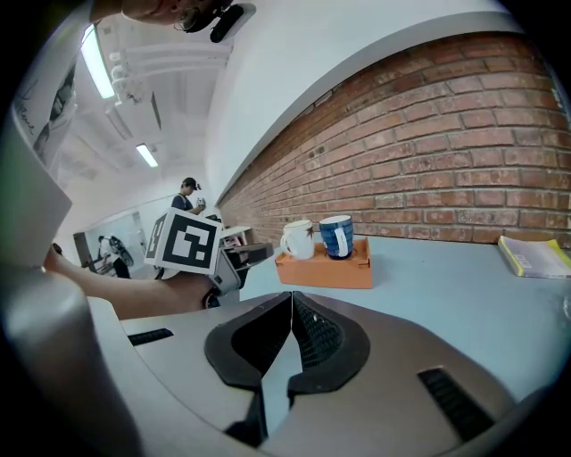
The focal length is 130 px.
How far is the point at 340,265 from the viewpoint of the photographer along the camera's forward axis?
27.9 cm

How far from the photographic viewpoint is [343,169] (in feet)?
1.826

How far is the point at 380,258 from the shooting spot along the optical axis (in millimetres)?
365

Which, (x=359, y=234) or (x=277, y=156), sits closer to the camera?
(x=359, y=234)

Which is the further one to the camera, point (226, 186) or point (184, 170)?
point (184, 170)

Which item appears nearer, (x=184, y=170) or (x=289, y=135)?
(x=289, y=135)

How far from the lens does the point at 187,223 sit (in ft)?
0.411

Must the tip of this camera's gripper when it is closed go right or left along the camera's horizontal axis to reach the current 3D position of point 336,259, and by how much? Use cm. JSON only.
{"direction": "right", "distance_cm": 11.0}

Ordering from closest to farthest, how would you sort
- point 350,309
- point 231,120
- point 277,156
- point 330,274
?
point 350,309 → point 330,274 → point 277,156 → point 231,120

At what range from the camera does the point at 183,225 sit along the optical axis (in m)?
0.121

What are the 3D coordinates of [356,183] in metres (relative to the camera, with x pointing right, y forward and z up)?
(0.278, 0.532, 0.190)

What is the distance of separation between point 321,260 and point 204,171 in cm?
454.2

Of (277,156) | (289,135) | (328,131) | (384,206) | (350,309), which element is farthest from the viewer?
(277,156)

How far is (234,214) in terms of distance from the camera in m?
2.461

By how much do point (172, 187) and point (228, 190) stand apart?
8.602ft

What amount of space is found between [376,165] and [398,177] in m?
0.092

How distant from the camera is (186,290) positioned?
12.6cm

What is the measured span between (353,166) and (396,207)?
0.788 ft

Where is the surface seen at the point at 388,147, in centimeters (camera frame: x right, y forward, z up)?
(34.6, 37.9, 28.6)

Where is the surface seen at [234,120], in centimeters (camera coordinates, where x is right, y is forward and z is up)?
(-53.9, 101.2, 101.0)

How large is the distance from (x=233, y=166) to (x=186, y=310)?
1504mm

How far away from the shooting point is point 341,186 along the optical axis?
1.952 ft

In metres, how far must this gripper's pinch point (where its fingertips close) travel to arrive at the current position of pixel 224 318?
0.051

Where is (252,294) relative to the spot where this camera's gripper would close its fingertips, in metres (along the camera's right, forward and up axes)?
(-0.103, 0.244, -0.138)

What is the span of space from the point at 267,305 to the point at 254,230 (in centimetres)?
170.5

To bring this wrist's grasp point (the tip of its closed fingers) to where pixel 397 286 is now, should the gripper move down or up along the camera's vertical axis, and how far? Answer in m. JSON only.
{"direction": "down", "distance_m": 0.076}

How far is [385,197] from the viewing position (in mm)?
449
